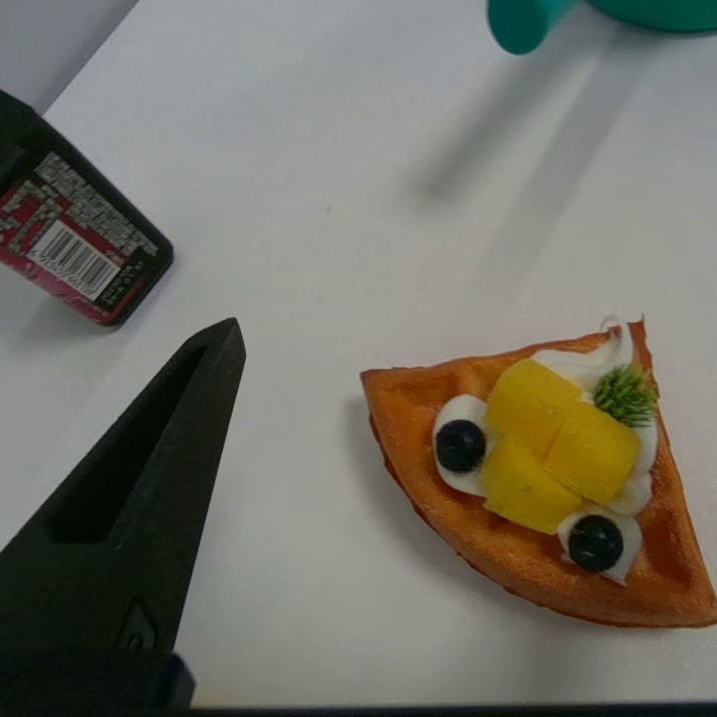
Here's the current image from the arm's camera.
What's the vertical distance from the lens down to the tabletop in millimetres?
201 mm
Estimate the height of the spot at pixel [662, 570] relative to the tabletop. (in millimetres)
32 mm
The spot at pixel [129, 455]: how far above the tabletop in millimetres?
125 mm
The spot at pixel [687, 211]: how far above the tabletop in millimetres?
0 mm
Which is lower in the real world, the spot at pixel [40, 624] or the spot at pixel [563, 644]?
The spot at pixel [563, 644]
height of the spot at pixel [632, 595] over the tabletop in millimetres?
36 mm
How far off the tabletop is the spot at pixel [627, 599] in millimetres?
36 mm
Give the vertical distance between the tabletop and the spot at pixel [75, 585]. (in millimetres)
139 mm
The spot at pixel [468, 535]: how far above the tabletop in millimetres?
36 mm
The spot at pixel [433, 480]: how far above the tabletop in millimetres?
35 mm
